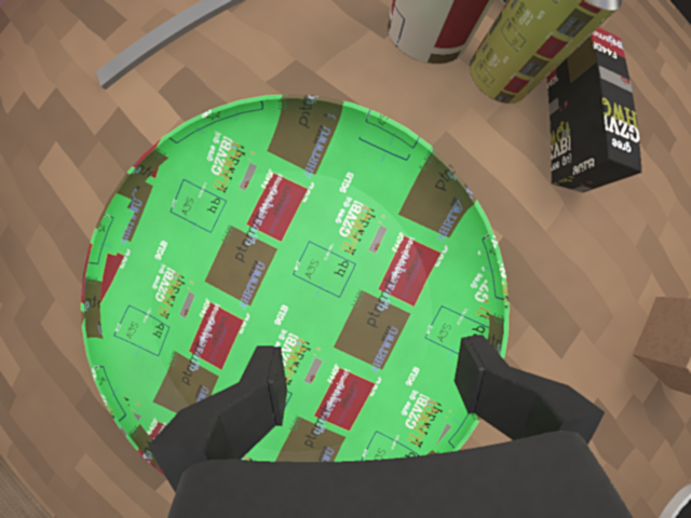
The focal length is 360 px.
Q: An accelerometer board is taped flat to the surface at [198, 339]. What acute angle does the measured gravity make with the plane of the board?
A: Approx. 90 deg.
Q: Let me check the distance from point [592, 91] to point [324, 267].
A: Approx. 222 millimetres.
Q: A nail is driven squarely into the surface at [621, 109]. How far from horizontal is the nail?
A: Approx. 90 deg.
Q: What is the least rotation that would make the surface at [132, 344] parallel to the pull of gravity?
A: Approx. 64 deg.
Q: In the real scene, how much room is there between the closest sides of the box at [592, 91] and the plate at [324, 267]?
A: Approx. 83 millimetres.
